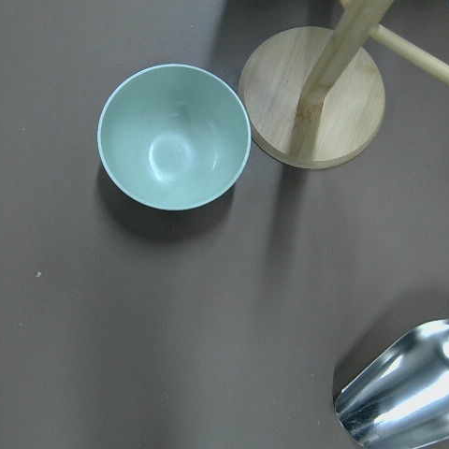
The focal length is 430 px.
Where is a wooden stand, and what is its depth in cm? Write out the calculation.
Pixel: (313, 95)
Endpoints: (319, 28), (376, 131)
Apparent size = √((376 - 319)² + (131 - 28)²) = 118 px
Real size ≈ 12.3 cm
Depth = focal length × real size / apparent size = 430 × 12.3 / 118 = 44.8 cm
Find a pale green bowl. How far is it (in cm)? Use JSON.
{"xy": [174, 133], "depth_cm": 42.7}
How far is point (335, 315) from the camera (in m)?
0.413
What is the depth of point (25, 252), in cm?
41.5
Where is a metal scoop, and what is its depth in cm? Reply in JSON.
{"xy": [427, 392], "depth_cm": 38.8}
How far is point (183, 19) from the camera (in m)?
0.457
